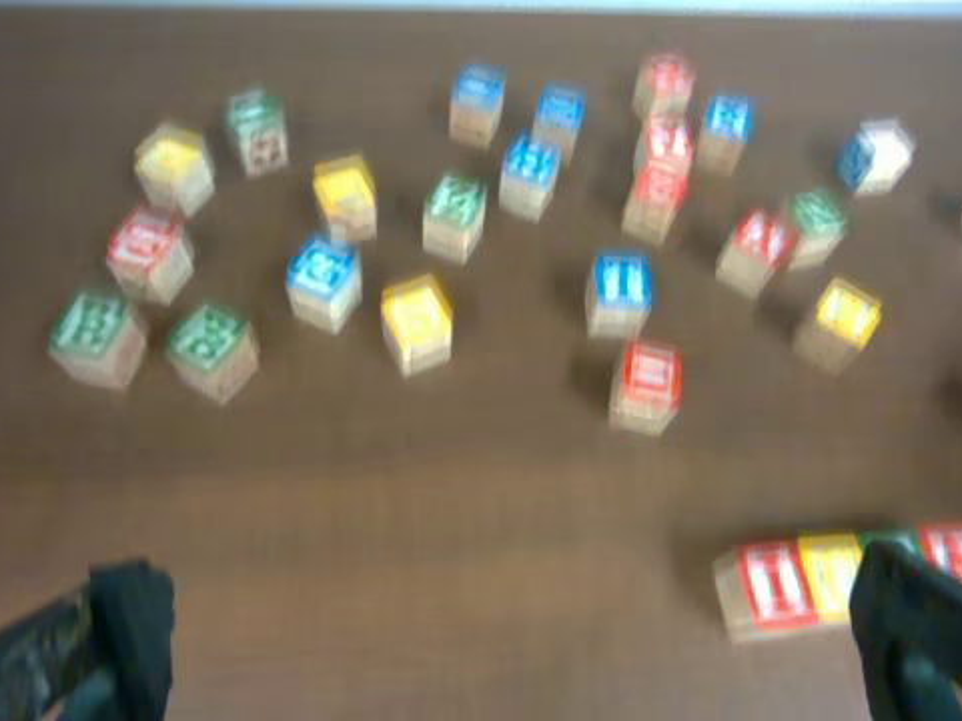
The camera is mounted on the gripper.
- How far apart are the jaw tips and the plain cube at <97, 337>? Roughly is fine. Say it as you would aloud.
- Thirty-one centimetres.
